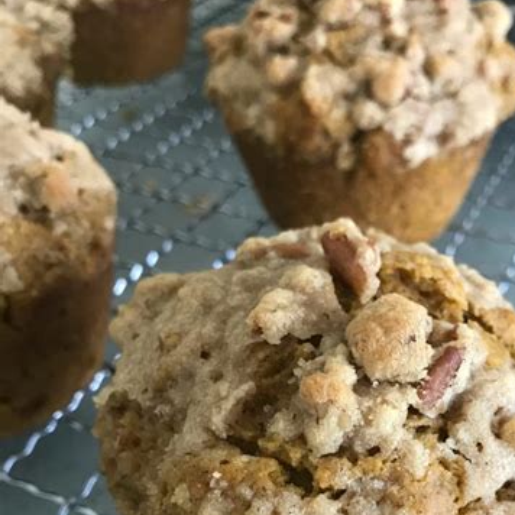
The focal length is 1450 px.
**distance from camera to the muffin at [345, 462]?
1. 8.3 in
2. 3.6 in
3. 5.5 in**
1.

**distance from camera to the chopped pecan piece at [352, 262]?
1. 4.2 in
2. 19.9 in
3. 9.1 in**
3.

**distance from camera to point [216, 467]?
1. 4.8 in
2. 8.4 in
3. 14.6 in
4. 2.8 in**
2.

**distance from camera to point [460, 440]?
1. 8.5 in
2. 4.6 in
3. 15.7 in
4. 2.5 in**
1.

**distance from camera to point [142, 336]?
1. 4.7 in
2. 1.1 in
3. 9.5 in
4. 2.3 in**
3.

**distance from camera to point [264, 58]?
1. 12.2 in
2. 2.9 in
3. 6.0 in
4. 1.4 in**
1.

